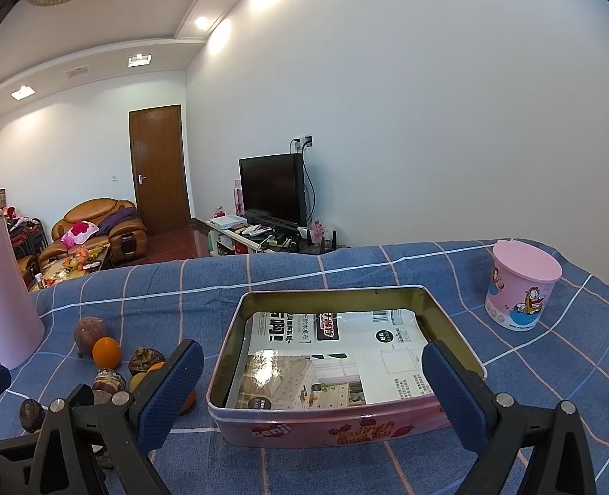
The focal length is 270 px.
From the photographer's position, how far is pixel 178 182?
396.4cm

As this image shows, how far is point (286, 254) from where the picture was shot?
0.347m

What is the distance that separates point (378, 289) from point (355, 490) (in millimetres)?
203

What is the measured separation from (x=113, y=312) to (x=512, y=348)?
1.630 ft

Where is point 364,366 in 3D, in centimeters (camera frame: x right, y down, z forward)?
(5.6, 11.2, 22.8)

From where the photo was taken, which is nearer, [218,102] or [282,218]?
[282,218]

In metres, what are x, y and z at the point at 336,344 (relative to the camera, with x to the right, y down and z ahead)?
(0.033, 0.100, 0.260)

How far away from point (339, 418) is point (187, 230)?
4263 millimetres

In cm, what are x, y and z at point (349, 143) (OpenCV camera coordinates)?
(24.1, -57.2, 136.2)

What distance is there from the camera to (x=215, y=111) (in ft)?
8.877

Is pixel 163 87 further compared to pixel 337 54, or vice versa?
pixel 163 87

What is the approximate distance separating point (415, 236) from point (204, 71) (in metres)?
3.432

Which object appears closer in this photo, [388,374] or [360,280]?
[388,374]

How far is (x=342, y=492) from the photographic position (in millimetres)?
113

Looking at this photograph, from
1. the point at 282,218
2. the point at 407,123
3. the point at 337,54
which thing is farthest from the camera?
the point at 282,218

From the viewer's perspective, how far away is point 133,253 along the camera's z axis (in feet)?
9.069

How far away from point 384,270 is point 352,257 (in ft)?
0.147

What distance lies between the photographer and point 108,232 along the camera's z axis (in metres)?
2.689

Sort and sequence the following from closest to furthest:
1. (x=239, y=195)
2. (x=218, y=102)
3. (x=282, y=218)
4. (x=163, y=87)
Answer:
(x=282, y=218) < (x=239, y=195) < (x=218, y=102) < (x=163, y=87)

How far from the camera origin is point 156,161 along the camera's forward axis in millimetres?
3633

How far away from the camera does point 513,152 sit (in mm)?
704

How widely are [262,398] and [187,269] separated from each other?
0.657 ft

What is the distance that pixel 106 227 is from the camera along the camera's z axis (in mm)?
2696
